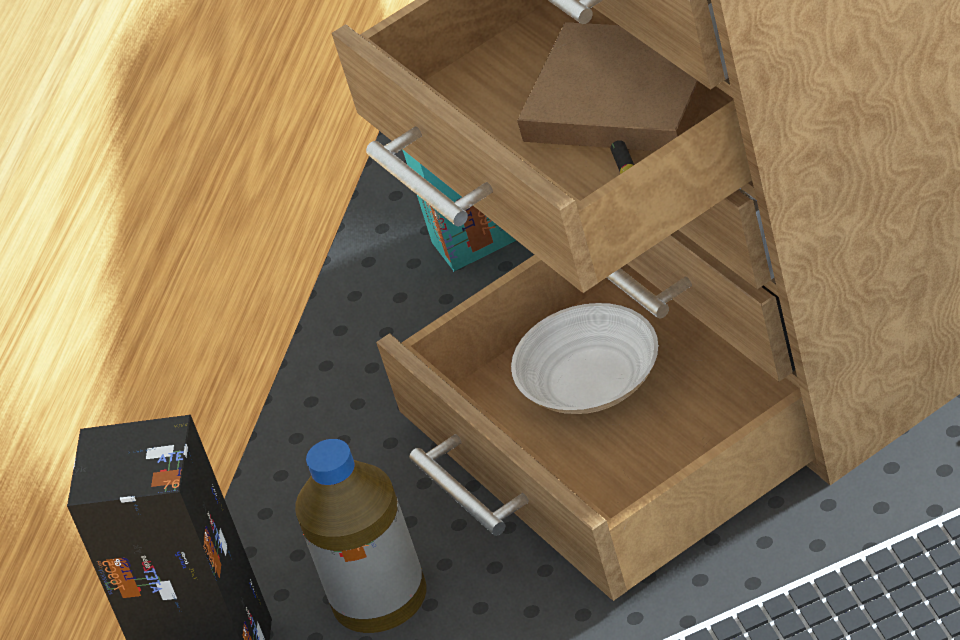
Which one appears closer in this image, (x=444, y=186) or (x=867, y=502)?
(x=867, y=502)

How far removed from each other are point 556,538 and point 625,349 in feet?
0.626

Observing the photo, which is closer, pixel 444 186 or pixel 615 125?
pixel 615 125

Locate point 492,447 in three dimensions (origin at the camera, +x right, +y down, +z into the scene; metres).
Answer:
(0.009, 0.087, 2.450)

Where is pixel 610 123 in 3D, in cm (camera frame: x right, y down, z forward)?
(8.5, -12.8, 232.8)

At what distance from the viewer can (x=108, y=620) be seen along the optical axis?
290.1 cm

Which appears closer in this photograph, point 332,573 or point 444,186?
point 332,573

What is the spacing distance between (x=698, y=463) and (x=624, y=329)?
0.652 feet

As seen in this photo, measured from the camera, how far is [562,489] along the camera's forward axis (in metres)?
2.397

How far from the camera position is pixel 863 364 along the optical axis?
242.0 centimetres

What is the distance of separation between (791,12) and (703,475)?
35.6 cm

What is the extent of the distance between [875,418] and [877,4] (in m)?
0.335

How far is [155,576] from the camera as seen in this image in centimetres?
235.8

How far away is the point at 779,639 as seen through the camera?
2353 mm

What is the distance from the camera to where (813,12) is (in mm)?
2224

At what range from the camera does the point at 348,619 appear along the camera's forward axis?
2.457 meters

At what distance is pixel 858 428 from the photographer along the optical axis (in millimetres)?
2451
